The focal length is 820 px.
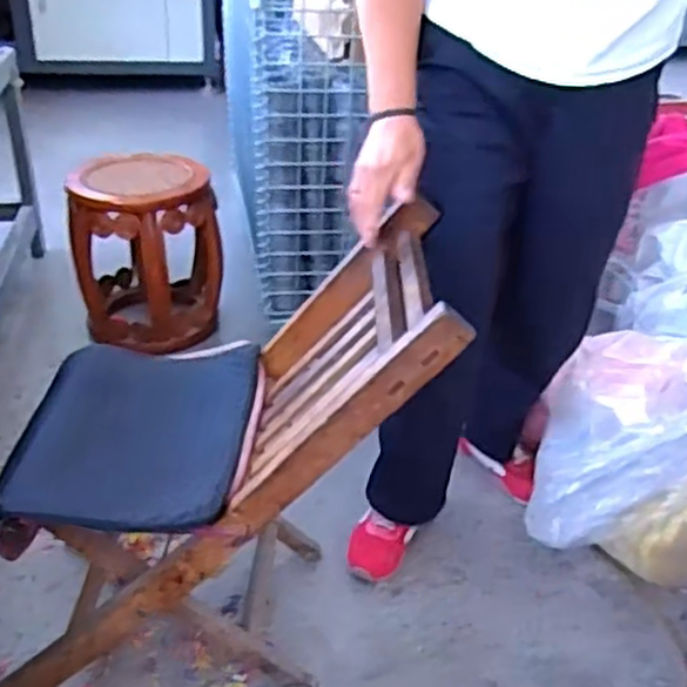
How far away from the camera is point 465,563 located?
1356mm

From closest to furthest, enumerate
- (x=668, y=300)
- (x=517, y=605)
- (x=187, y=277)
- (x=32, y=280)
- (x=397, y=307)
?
1. (x=397, y=307)
2. (x=517, y=605)
3. (x=668, y=300)
4. (x=187, y=277)
5. (x=32, y=280)

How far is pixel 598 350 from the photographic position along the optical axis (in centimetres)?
147.1

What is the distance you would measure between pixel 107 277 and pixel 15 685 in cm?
108.6

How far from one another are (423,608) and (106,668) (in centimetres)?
48.1

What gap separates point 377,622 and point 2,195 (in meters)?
1.49

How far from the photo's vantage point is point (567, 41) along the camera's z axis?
961mm

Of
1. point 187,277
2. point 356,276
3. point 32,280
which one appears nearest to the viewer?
point 356,276

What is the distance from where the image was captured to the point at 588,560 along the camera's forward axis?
138.3cm

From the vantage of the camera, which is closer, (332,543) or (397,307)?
(397,307)

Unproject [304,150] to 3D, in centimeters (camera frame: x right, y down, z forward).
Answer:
(-7.7, -38.1, 163.8)

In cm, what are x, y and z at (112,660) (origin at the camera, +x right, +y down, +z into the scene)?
(-33.5, 45.9, 118.1)

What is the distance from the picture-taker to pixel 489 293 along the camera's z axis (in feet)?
3.77

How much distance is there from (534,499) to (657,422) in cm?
22.3

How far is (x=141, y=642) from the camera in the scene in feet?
3.97

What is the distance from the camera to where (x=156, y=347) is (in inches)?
73.31

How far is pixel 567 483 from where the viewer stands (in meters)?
1.28

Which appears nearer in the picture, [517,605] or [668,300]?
[517,605]

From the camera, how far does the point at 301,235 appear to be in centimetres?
172.0

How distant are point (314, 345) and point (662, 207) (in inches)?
43.23

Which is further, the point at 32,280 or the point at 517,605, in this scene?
the point at 32,280

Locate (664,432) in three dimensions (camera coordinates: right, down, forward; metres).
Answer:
(0.486, 0.135, 1.249)

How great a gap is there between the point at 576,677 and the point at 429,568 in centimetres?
27.6
